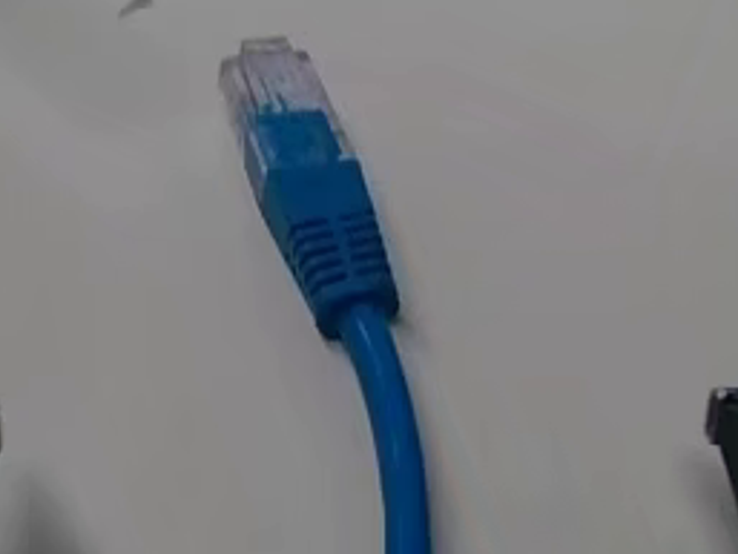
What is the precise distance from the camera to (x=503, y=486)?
4.77 inches

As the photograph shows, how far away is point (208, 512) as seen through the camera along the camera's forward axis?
117 mm

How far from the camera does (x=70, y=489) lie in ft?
0.387

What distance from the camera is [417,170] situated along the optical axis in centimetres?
15.2

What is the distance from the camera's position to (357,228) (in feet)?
0.444

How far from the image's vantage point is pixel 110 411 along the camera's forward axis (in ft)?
0.409

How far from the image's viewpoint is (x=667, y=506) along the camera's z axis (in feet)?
0.394

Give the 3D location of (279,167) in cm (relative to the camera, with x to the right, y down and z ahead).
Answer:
(-1.1, -1.3, 14.0)

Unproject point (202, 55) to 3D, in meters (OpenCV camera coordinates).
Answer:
(-0.024, -0.032, 0.164)

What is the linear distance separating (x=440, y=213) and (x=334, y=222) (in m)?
0.018

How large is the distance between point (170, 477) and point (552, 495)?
4.0cm

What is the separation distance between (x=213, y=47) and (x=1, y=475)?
74 millimetres

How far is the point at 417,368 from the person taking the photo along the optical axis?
0.430 ft

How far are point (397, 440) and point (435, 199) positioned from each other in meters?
0.040

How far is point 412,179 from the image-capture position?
0.495ft

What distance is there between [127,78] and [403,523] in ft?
0.262

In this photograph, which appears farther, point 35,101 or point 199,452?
point 35,101

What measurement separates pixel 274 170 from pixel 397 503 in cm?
4.5

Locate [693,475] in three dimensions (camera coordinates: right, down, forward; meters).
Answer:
(0.034, 0.021, 0.123)
